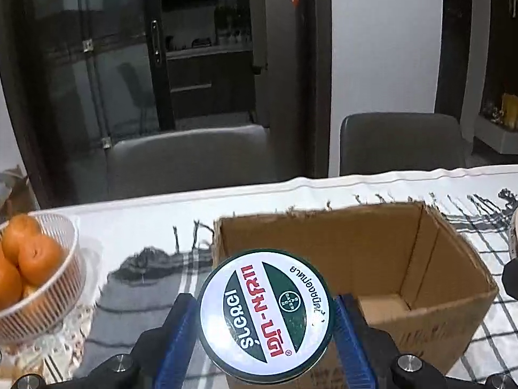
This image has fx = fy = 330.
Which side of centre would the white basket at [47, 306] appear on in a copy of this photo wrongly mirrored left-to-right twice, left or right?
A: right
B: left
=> B
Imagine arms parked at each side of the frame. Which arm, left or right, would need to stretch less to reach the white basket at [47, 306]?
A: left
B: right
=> A
